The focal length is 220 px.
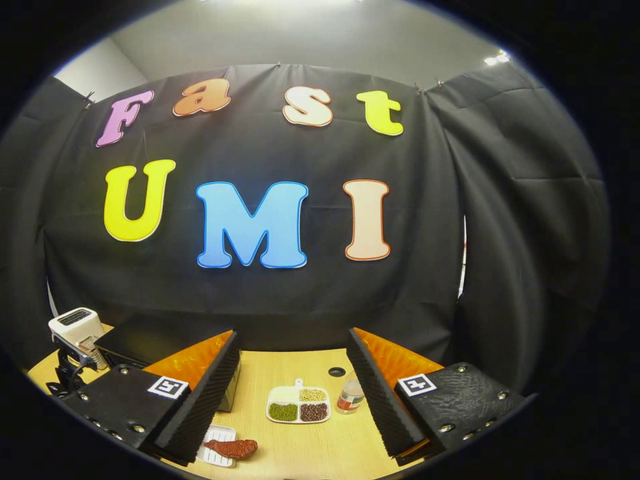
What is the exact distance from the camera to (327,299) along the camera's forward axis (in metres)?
0.678

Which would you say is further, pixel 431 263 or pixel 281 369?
pixel 431 263

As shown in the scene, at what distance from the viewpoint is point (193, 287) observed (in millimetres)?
578

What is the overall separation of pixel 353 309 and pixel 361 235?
287 mm

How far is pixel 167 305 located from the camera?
55.1cm

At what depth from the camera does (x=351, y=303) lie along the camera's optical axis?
696mm

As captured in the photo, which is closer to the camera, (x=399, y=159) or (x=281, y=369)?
(x=281, y=369)

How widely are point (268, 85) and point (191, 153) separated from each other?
0.445 m

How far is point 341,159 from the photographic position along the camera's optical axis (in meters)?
0.673

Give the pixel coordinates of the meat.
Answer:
(233, 448)

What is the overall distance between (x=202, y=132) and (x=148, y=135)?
21.9 cm

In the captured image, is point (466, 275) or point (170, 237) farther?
point (466, 275)

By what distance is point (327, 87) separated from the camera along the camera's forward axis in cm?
67.3

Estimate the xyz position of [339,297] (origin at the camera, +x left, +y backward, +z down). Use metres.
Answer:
(-0.069, -0.686, 0.214)

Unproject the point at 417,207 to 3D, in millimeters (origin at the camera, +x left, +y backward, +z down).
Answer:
(-371, -735, -140)

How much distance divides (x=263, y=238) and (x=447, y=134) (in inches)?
36.35

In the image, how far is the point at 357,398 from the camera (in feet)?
1.092

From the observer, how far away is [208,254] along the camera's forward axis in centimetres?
58.8

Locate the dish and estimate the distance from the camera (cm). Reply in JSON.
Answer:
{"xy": [298, 405], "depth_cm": 36.9}
